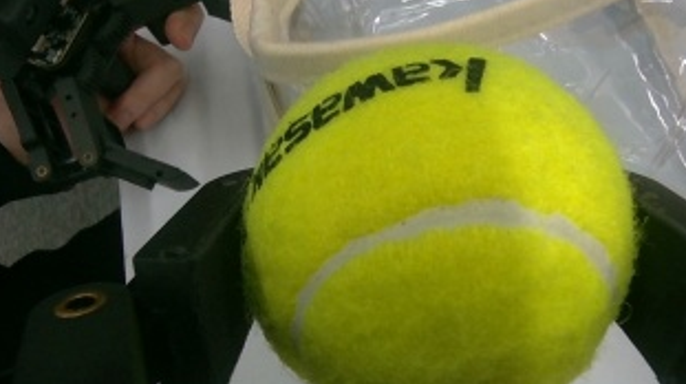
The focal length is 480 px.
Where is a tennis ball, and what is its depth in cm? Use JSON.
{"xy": [440, 248], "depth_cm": 6.5}
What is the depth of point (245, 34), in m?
0.192
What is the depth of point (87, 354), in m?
0.060
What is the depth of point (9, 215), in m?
1.083
